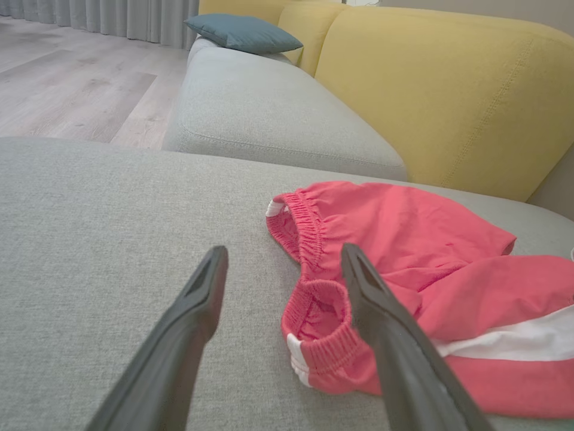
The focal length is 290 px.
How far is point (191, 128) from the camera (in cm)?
57.1
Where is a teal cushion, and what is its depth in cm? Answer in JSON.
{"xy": [244, 33], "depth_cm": 143.8}
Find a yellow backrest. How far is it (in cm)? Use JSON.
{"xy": [472, 87], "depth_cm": 60.1}
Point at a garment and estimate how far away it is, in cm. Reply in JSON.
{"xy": [539, 361], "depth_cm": 21.6}
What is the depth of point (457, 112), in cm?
63.3
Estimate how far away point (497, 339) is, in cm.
21.9
